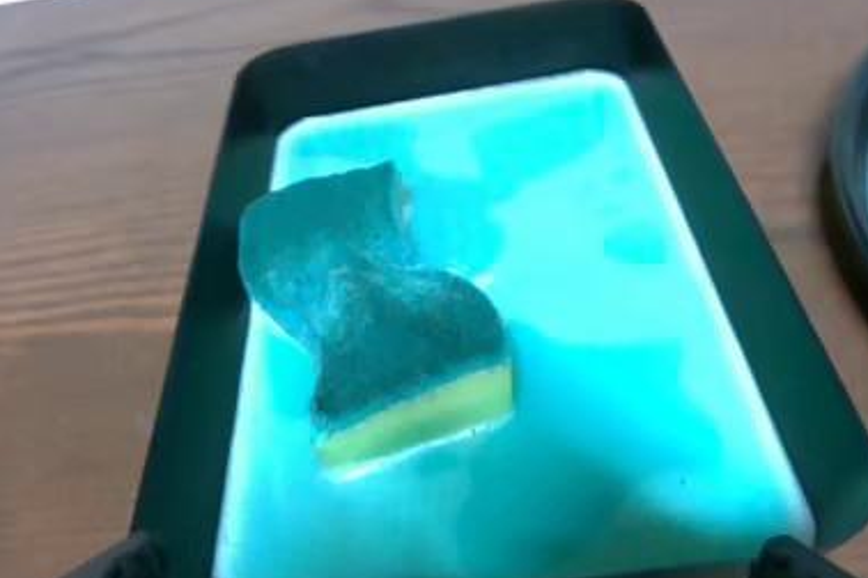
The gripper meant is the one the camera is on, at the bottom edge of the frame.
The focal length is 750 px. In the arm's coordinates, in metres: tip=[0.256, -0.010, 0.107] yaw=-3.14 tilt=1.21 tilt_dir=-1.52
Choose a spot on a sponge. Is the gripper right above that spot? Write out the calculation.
Sponge: at (393, 322)
Where the gripper would land: below the image
Gap right in the image: about -0.031 m
Gap up in the image: about 0.116 m
Image right, in the arm's axes = (cos(yaw), sin(yaw)) = (cos(-3.14), sin(-3.14)) = (-1.000, -0.002)
Image up, in the arm's axes = (-sin(yaw), cos(yaw)) = (0.002, -1.000)
Move = gap right * image right + gap up * image up = -0.031 * (-1.000, -0.002) + 0.116 * (0.002, -1.000) = (0.031, -0.116) m
Goal = tip + move = (0.256, -0.010) + (0.031, -0.116) = (0.287, -0.126) m
Length of the move = sqrt(0.031^2 + (-0.116)^2) = 0.120 m
Lined up (within 0.02 m)? 0.120 >= 0.02, so no
